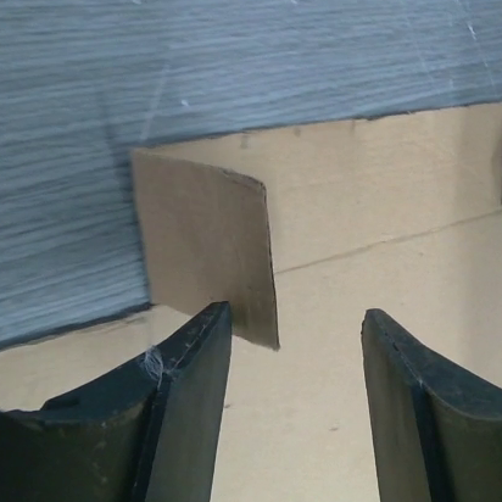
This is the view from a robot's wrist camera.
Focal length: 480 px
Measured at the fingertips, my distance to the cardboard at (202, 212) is four centimetres.
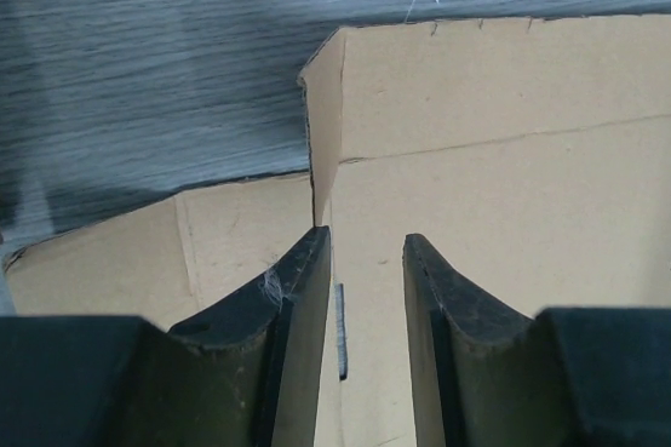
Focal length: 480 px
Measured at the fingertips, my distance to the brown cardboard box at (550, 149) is fifteen centimetres.
